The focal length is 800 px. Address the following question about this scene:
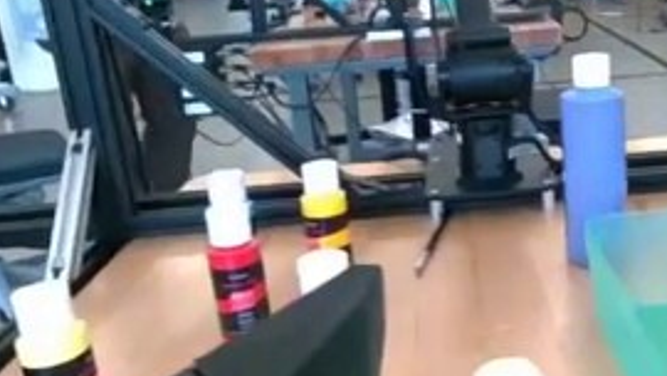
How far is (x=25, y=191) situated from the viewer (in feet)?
8.222

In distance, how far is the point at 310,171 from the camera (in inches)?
24.42

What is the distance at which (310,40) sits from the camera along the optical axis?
207.1cm

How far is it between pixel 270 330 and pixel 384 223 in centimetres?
68.1

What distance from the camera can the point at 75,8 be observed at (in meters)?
0.762

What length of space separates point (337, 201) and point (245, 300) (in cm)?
11.1

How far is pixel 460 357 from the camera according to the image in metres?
0.514

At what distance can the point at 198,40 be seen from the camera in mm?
2160

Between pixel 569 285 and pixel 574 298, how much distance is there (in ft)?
0.076

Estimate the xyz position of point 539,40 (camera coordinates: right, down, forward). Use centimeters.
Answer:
(48.8, -34.9, 184.5)

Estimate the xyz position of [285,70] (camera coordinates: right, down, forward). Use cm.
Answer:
(-10.8, -28.9, 203.3)

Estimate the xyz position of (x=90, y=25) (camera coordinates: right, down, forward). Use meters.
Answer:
(-0.209, -0.145, 0.768)

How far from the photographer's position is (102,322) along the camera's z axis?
652mm

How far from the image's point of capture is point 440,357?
0.518 meters

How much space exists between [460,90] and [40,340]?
1.361ft

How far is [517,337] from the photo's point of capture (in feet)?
1.722

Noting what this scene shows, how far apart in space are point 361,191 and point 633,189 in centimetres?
26.5
